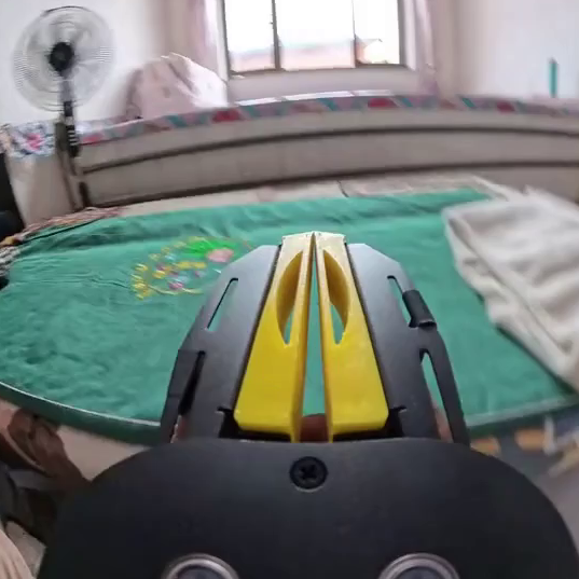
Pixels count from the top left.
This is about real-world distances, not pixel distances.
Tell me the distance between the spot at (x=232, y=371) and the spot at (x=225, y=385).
4 mm
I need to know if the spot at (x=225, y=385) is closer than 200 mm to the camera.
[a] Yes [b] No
[a]
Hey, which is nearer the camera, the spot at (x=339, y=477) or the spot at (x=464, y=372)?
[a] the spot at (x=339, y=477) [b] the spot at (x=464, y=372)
[a]
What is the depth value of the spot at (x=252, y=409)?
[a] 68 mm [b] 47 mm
[a]
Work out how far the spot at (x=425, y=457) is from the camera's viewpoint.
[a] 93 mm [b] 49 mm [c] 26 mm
[b]
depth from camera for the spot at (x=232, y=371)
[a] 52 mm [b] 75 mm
[b]
